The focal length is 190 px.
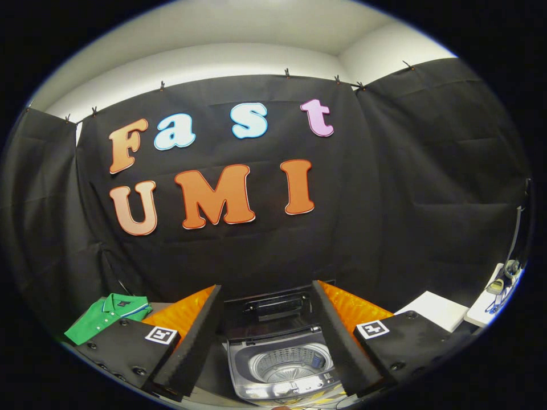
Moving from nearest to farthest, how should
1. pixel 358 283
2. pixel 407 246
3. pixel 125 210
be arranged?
pixel 125 210 < pixel 407 246 < pixel 358 283

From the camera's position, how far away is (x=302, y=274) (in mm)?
1015

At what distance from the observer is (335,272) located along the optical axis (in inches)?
41.55

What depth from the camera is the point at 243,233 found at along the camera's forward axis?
3.124 ft

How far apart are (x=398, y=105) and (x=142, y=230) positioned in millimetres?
1819

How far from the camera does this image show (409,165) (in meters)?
0.901

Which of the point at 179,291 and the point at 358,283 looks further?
the point at 358,283

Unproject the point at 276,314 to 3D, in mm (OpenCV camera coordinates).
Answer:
(11, 364, 455)

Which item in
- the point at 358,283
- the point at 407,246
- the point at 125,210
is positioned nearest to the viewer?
the point at 125,210

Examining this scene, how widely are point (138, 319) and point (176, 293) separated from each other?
733 millimetres

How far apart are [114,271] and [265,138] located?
135.3 cm

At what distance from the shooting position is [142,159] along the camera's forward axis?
0.828 m

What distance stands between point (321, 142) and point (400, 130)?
56.7 centimetres

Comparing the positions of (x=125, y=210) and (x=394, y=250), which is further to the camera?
(x=394, y=250)

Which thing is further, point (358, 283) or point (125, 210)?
point (358, 283)

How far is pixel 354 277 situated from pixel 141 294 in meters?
1.440

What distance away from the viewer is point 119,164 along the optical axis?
0.793 meters

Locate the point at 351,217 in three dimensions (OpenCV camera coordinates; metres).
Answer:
(0.461, 0.083, 1.038)

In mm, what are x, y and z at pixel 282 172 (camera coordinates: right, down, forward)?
(50, -194, 968)

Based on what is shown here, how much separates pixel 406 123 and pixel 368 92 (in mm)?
427

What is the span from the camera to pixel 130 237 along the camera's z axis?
84.9cm

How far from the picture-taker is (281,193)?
970 millimetres

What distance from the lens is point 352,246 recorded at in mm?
1046
